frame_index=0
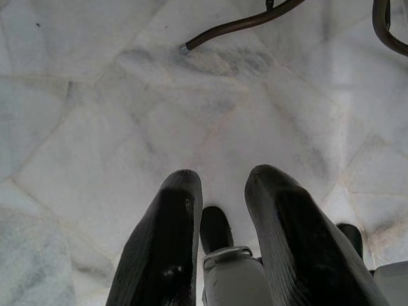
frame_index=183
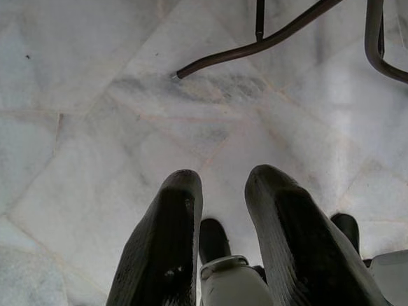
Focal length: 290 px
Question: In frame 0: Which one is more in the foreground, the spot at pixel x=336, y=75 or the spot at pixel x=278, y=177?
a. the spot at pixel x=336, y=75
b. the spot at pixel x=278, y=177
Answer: b

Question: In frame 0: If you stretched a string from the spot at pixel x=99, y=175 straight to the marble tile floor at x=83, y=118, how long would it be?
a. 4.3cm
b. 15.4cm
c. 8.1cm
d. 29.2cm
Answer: b

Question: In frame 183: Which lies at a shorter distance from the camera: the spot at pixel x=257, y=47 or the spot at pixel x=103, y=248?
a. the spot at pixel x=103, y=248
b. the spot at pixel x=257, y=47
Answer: b

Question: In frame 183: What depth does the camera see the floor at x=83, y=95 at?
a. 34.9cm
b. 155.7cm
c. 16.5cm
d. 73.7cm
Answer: d

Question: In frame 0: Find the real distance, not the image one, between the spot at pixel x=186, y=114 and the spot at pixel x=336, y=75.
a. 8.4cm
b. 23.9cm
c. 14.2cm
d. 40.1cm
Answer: d

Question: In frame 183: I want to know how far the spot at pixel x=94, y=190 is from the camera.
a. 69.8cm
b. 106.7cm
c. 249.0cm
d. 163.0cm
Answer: a

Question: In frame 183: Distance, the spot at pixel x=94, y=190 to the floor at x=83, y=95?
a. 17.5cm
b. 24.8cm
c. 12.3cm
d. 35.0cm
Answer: b

